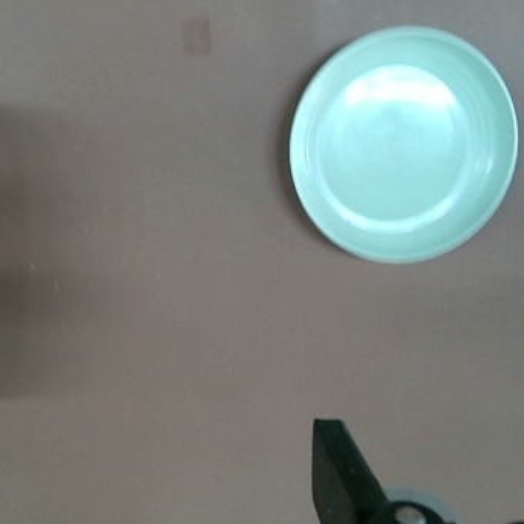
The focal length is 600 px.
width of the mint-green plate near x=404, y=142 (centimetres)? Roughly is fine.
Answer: Approximately 20 cm.
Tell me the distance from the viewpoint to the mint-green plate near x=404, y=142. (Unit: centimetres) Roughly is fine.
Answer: Maybe 53 cm.
